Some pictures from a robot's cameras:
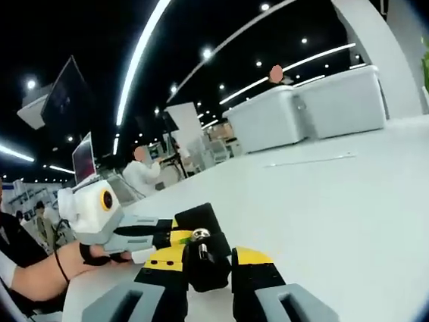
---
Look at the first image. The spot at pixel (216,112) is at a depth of 4708 mm.
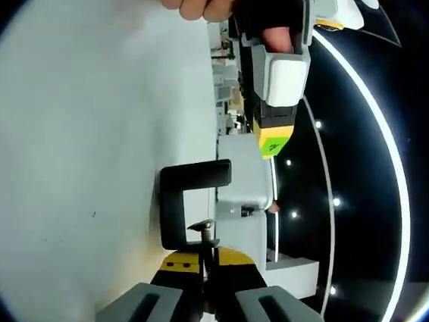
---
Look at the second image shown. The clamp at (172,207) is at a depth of 123 mm.
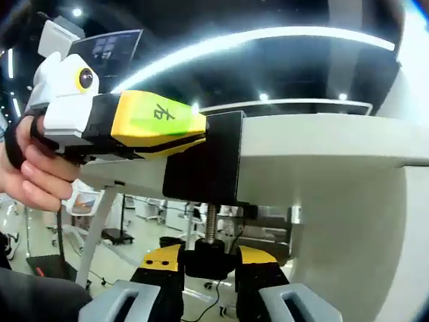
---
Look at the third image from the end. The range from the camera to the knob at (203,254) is 104 mm.
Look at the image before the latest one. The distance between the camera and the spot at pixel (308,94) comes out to 3263 mm.
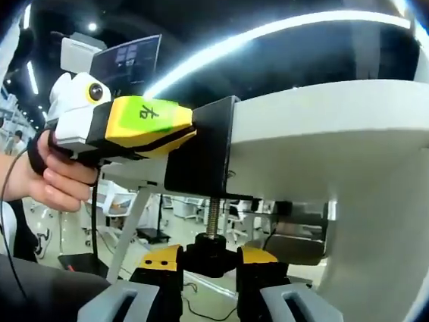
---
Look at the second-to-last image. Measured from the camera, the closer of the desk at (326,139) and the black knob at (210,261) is the desk.
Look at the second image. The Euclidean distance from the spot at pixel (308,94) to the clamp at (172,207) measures 4299 mm.
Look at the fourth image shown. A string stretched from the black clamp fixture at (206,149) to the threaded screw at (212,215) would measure 43 mm.
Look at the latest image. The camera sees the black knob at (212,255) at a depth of 86 mm.
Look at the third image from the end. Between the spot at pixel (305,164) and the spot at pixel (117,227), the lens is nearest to the spot at pixel (117,227).
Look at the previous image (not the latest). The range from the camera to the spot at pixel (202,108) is 3673 mm.
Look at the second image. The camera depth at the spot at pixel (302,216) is 3401 mm.
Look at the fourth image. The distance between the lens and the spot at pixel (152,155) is 112 mm.
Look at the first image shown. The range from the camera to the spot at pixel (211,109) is 4690 mm.
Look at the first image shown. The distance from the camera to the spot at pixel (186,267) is 77 mm.
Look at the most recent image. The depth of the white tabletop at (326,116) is 48 mm.
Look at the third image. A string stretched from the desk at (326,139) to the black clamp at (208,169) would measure 65 mm.
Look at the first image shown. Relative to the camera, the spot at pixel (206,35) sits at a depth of 2372 mm.
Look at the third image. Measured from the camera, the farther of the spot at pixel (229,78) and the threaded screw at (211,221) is the spot at pixel (229,78).
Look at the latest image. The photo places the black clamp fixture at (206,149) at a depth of 83 mm.
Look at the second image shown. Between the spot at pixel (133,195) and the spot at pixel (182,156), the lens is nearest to the spot at pixel (133,195).
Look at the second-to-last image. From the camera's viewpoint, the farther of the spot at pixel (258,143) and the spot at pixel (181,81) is the spot at pixel (181,81).
